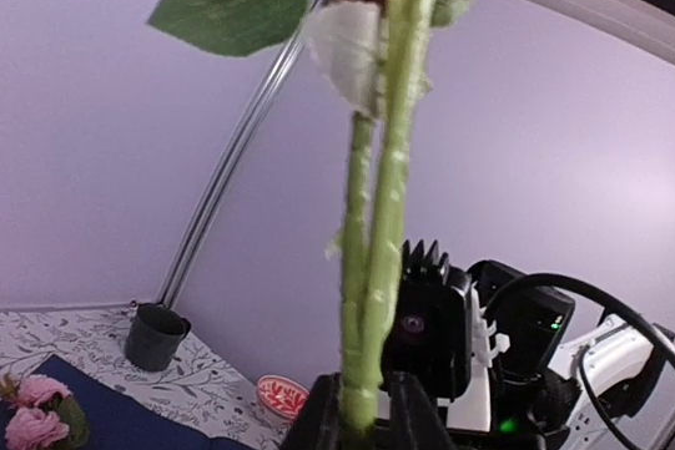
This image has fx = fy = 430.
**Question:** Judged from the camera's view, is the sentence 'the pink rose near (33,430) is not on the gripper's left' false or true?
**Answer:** false

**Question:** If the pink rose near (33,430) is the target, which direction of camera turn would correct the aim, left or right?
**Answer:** left

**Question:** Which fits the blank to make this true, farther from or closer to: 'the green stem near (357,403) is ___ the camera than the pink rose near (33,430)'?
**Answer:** closer to

